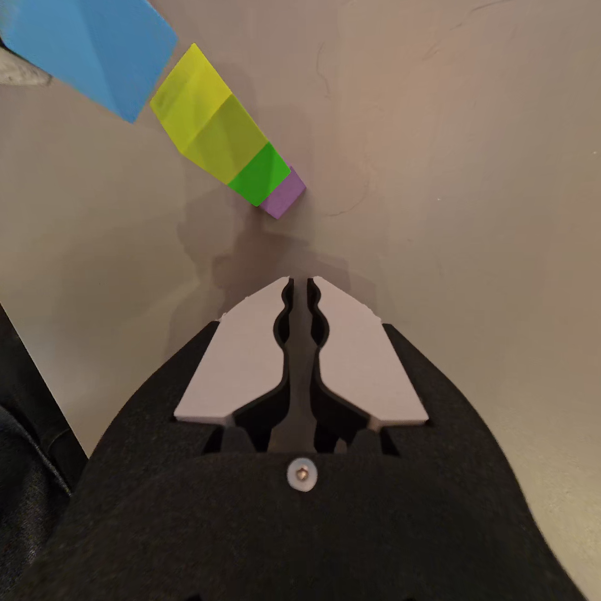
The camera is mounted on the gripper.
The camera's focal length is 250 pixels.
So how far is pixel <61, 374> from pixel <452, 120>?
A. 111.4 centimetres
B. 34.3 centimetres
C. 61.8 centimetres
B
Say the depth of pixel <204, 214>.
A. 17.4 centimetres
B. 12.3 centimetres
A
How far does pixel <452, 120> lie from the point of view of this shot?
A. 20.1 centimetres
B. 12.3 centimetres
B
